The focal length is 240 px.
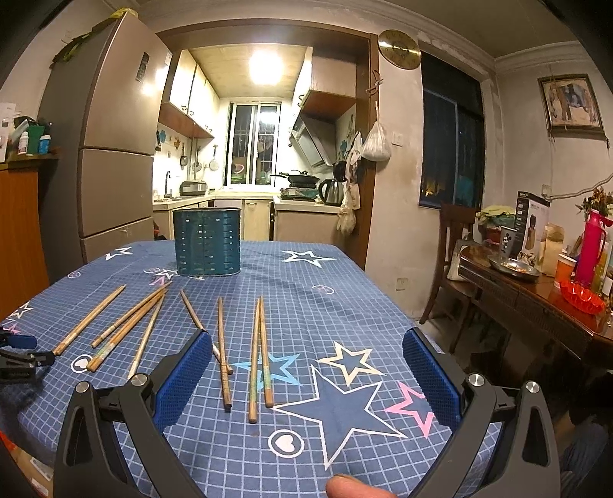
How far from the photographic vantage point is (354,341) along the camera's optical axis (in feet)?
0.95

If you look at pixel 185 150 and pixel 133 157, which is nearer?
pixel 133 157

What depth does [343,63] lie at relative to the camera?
4.327 feet

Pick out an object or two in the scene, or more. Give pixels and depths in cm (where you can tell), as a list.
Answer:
- single chopstick (223,352): 23.5 cm
- wooden side table (536,299)
- chair (453,246): 150.6 cm

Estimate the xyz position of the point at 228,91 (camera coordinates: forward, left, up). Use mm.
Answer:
(2583, 1086, 2405)

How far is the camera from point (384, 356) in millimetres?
260

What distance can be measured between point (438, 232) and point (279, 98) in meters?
2.96

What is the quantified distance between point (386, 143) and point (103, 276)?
4.911ft

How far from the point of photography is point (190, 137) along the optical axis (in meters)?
2.70

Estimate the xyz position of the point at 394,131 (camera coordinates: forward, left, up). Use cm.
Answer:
(127.1, -56.8, 83.1)

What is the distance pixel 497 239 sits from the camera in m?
1.38

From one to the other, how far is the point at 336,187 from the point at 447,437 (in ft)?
5.78

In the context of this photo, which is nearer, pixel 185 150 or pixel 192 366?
pixel 192 366

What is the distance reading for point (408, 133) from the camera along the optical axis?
1287 millimetres

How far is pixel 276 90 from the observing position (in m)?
2.67

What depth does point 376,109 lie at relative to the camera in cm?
120.8

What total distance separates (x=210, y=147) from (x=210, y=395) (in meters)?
3.56
